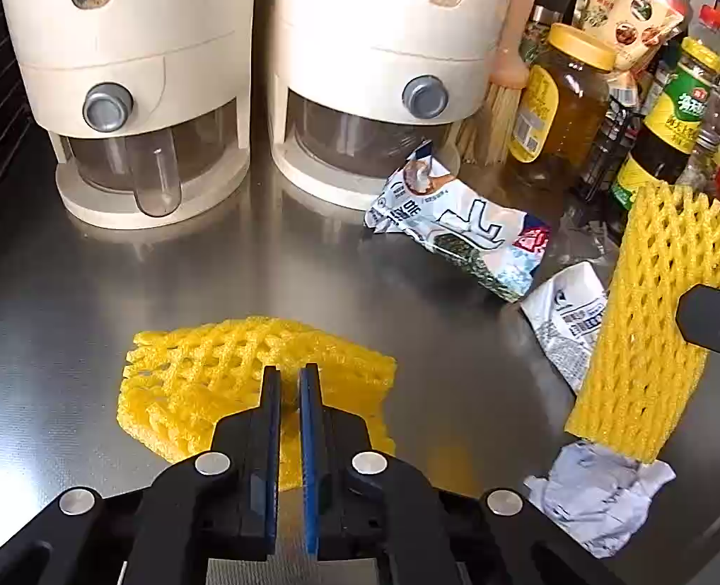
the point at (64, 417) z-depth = 16.8cm
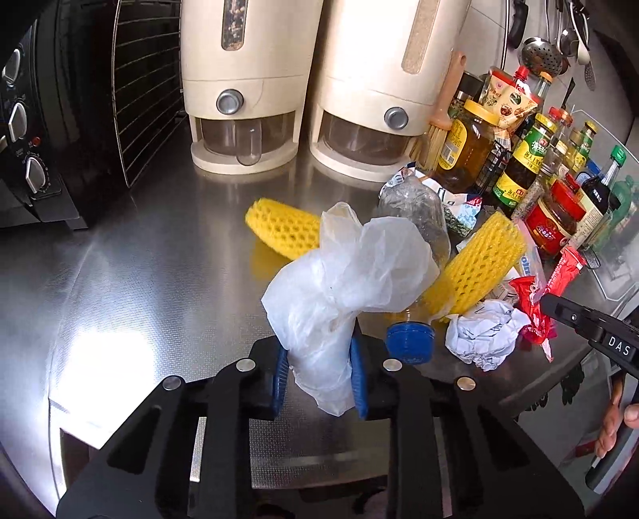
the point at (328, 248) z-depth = 9.5cm
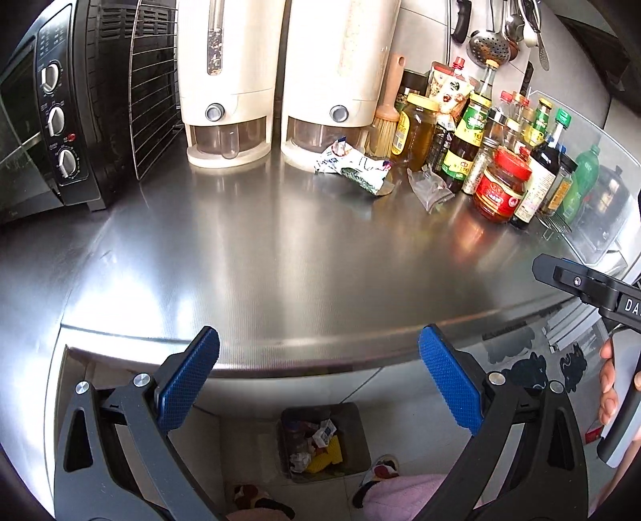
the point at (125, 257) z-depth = 20.5cm
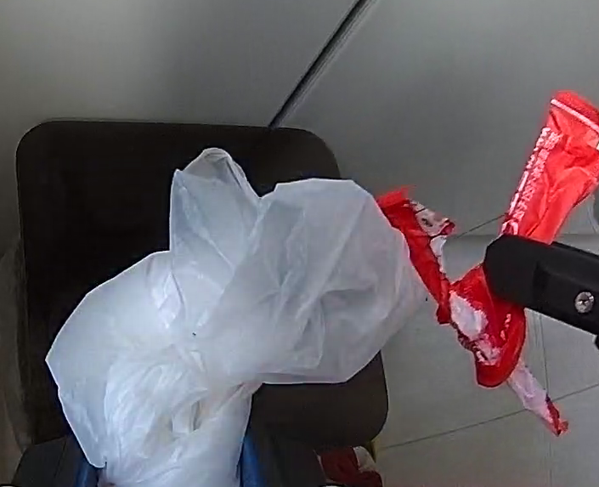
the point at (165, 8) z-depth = 19.7cm
